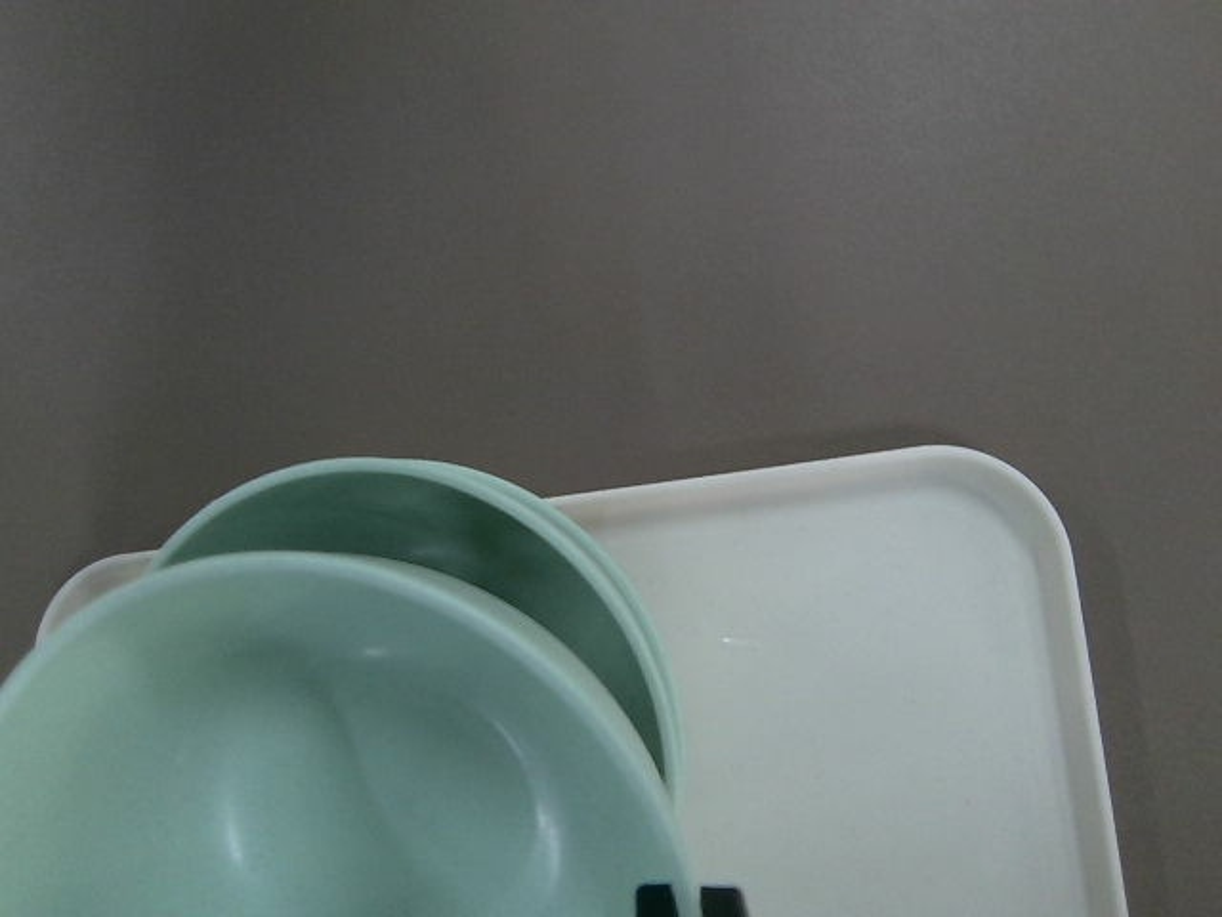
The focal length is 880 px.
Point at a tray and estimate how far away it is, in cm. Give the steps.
Position in the image: (867, 616)
Opposite edges: (683, 728), (1089, 670)
Apparent span = √((1089 - 683)² + (728 - 670)²) = 410 px
Actual span ≈ 11.3 cm
Distance = focal length × actual span / apparent span = 880 × 11.3 / 410 = 24.3 cm
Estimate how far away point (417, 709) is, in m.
0.208
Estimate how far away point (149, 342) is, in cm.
28.8
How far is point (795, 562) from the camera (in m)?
0.254
